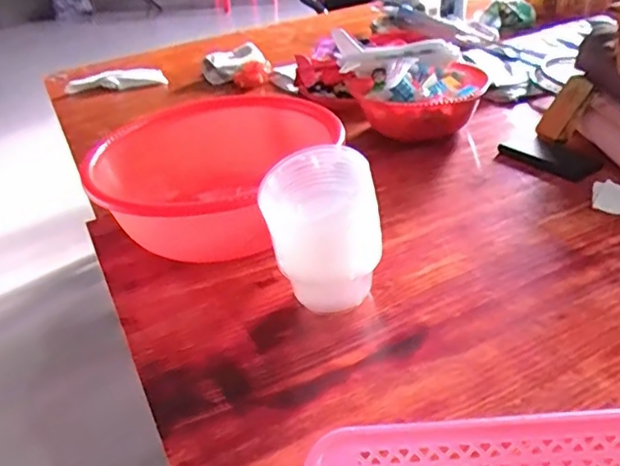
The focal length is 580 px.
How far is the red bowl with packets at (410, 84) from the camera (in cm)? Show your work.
Edge pixels: (339, 69), (489, 84)
Real size ~ 26.8 cm
Apparent size = sqrt((489 - 339)**2 + (84 - 69)**2) = 151 px
Distance = focal length * real size / apparent size = 580 * 26.8 / 151 = 102.9 cm
